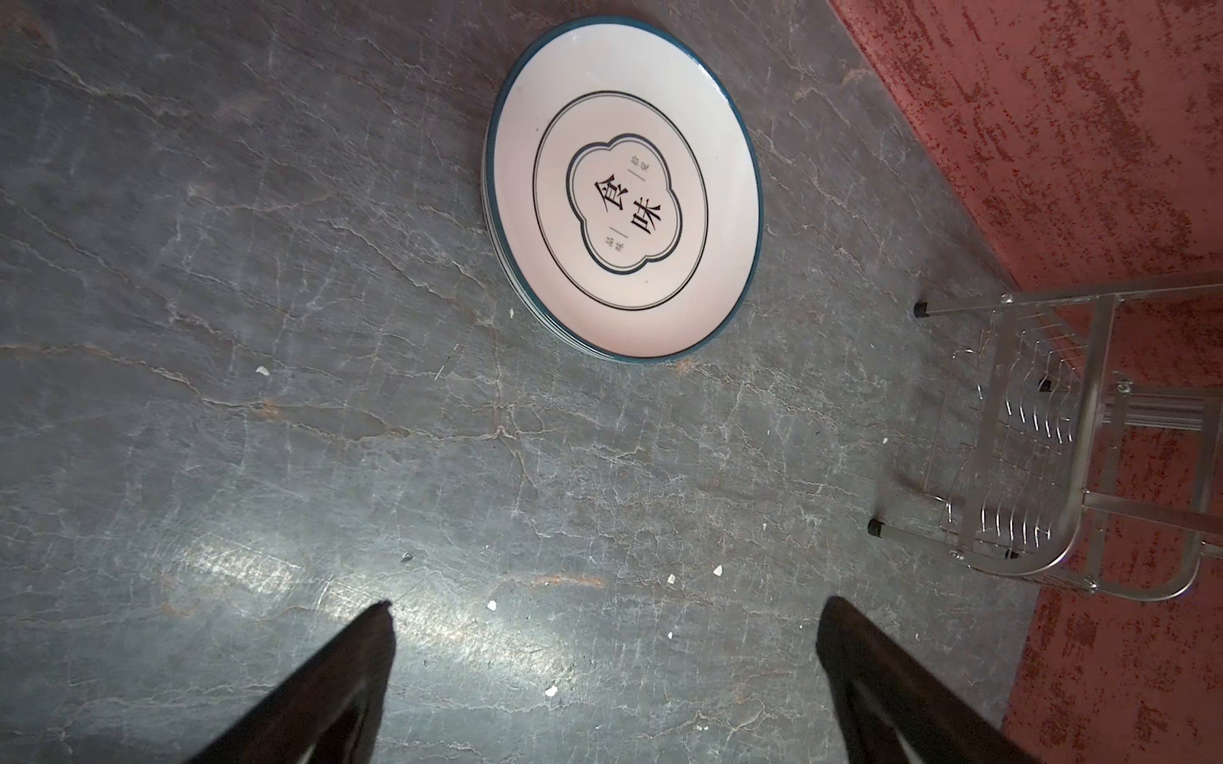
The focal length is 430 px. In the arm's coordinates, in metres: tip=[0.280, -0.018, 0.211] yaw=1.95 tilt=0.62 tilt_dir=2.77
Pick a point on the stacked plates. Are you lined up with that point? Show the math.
Stacked plates: at (622, 191)
Where the gripper would land if lowered straight down: (469, 454)
Gap right in the image ≈ 0.101 m
Gap up in the image ≈ 0.165 m
Image right, in the arm's axes = (cos(yaw), sin(yaw)) = (cos(1.95), sin(1.95)) = (-0.370, 0.929)
Image up, in the arm's axes = (-sin(yaw), cos(yaw)) = (-0.929, -0.370)
Move = gap right × image right + gap up × image up = 0.101 × (-0.370, 0.929) + 0.165 × (-0.929, -0.370) = (-0.191, 0.033) m
New position = tip + move = (0.280, -0.018) + (-0.191, 0.033) = (0.089, 0.015) m
Distance to move = √((-0.191)² + 0.033²) = 0.194 m
Lined up (within 0.02 m)? 0.194 ≥ 0.02, so no
